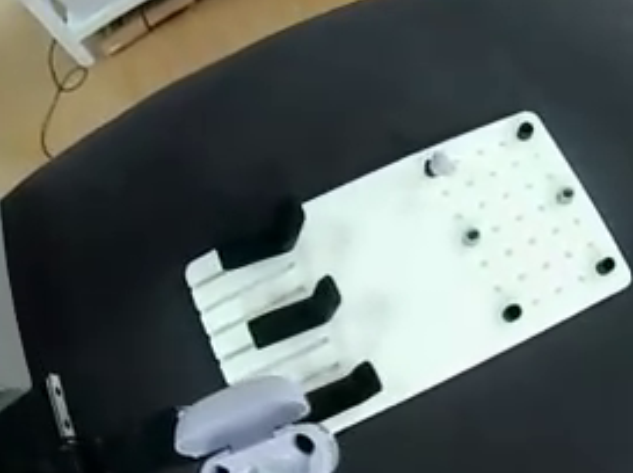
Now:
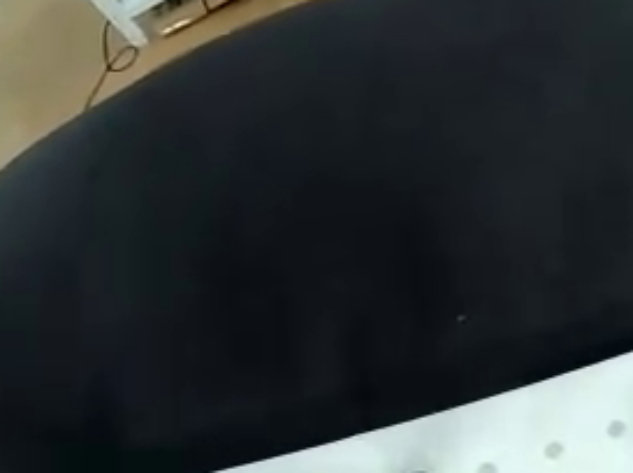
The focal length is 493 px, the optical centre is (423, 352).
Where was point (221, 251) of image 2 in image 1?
[329, 109]
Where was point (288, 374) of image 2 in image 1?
[371, 146]
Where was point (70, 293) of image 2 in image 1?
[238, 140]
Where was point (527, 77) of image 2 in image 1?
[447, 35]
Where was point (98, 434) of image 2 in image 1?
[269, 194]
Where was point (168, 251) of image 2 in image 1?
[299, 113]
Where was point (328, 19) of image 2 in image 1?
[352, 17]
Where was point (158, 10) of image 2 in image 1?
[103, 32]
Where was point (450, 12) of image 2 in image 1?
[409, 11]
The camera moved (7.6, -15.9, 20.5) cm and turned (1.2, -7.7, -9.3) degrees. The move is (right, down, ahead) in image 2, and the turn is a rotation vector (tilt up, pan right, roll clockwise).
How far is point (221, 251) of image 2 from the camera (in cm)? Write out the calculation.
Match in image 1: (329, 109)
Lens distortion: too large to triangulate
Estimated depth ≈ 16.0 cm
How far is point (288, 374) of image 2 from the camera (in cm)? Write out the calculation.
Match in image 1: (371, 146)
Lens distortion: too large to triangulate
Estimated depth ≈ 15.1 cm
